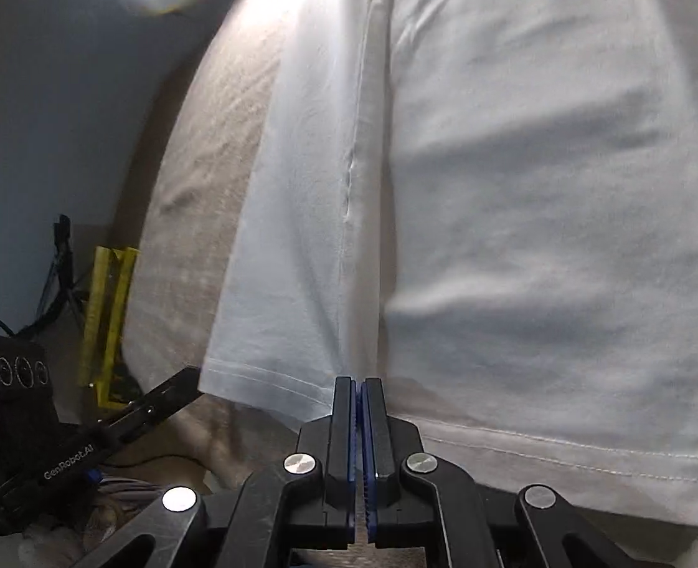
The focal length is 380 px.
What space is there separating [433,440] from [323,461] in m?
0.043

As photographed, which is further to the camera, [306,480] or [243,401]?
[243,401]

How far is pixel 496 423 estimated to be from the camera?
92 millimetres

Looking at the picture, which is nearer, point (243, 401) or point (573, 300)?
point (573, 300)

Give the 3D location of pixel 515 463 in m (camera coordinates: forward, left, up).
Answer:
(0.088, -0.044, -0.048)

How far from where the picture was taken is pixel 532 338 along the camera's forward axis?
91 mm

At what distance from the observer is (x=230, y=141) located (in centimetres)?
26.1

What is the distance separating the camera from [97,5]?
1.408 meters

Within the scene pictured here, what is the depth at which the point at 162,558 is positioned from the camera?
46mm

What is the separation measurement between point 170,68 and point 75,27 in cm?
74.2

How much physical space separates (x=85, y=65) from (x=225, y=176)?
2344mm

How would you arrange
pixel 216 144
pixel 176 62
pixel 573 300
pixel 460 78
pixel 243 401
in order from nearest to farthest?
pixel 573 300 < pixel 460 78 < pixel 243 401 < pixel 216 144 < pixel 176 62

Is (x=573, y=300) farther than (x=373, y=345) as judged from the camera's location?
No

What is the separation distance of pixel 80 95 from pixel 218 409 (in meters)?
2.403

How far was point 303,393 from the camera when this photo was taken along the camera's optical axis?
140 millimetres

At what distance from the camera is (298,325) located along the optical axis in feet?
0.474

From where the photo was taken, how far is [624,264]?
3.06 inches

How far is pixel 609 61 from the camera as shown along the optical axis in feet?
0.258

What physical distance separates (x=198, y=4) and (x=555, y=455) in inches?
85.98

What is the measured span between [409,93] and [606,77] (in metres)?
0.076

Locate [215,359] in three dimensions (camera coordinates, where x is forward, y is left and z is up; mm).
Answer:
(174, 64, -36)

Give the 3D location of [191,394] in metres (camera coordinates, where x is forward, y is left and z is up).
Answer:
(0.191, 0.086, -0.060)

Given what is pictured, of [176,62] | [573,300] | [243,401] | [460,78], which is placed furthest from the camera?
[176,62]
